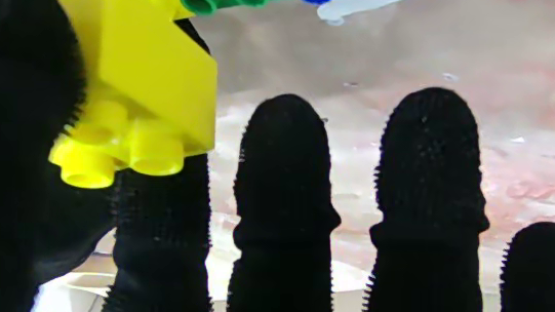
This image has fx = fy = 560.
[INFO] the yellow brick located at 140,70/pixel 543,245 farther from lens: pixel 543,245
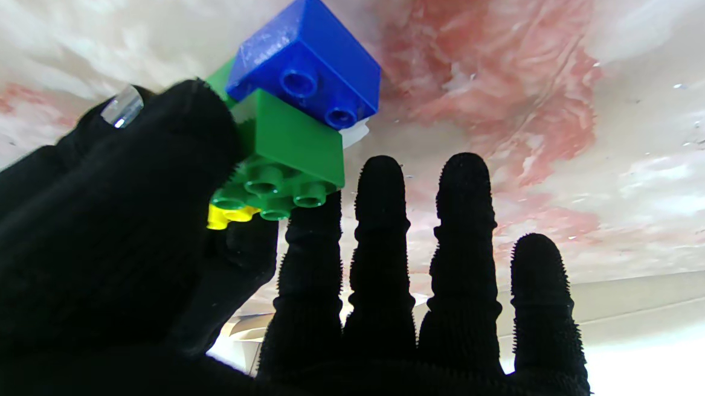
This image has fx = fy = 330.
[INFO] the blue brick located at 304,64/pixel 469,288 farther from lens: pixel 469,288
